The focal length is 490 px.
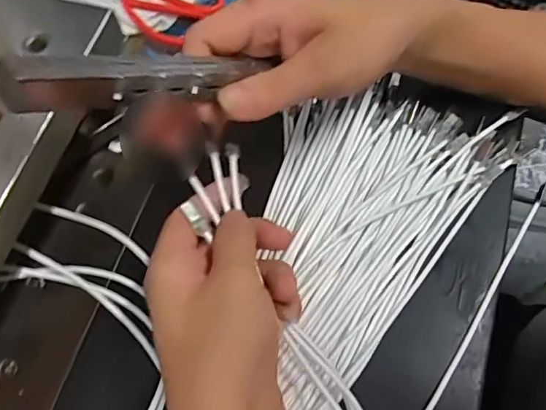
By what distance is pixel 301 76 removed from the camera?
284mm

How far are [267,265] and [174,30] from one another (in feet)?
0.86

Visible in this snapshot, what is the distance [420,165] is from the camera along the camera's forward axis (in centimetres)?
35.1

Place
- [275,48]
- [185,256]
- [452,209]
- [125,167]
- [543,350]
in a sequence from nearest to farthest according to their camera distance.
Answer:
[185,256]
[275,48]
[452,209]
[125,167]
[543,350]

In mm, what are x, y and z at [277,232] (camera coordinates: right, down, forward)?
(3, 16, 281)

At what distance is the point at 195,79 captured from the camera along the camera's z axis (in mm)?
260

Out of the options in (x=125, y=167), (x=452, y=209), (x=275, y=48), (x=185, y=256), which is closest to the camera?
(x=185, y=256)

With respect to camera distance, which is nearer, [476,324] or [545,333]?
[476,324]

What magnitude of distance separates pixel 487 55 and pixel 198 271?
0.811ft

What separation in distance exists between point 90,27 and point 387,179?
21.0 centimetres

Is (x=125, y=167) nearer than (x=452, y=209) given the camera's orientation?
No

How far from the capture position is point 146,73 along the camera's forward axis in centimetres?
23.5

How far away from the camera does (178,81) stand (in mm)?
252

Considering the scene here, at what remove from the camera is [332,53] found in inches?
11.22

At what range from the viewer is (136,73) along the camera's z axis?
23.3 centimetres

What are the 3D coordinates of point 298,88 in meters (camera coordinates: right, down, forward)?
(0.015, -0.065, 0.286)

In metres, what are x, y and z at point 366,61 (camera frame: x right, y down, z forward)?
(0.055, -0.082, 0.293)

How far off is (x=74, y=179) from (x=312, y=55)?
0.661ft

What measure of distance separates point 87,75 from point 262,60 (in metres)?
0.12

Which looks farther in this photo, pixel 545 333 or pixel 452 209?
pixel 545 333

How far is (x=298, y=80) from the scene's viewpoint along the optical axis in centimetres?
28.5

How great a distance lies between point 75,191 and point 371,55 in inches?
9.12

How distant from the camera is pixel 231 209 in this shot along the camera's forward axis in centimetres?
29.3
